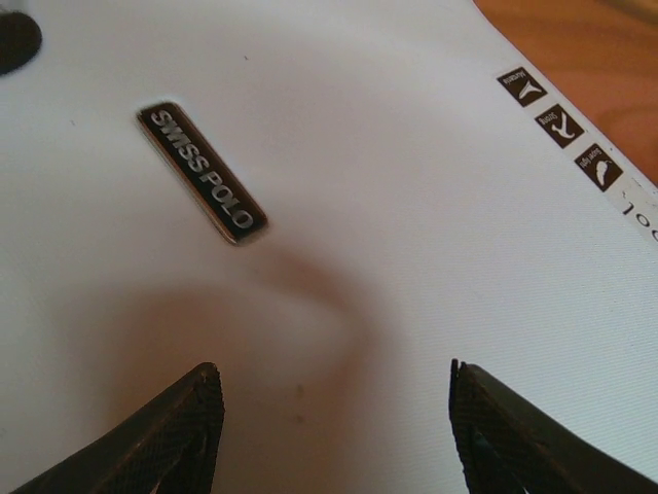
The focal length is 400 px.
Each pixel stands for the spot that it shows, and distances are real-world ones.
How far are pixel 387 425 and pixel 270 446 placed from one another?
3.5 cm

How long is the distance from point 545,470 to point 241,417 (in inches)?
3.23

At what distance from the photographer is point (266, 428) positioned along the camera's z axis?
114 millimetres

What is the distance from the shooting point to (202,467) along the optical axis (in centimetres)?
8.3

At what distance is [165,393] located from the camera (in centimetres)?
7.6

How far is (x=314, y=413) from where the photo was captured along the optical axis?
0.12m

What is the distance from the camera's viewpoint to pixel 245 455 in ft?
0.36

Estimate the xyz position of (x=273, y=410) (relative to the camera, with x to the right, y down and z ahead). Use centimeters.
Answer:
(-1.6, 4.8, 11.6)

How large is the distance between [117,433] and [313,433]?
0.215ft

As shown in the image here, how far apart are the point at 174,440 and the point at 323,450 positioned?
0.184ft

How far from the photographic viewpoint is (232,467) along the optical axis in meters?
0.11

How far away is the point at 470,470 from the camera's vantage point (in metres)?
0.08

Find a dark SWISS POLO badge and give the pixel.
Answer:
(202,172)

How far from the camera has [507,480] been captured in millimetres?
75

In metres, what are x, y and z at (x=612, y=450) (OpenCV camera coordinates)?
(0.094, 0.068, 0.131)
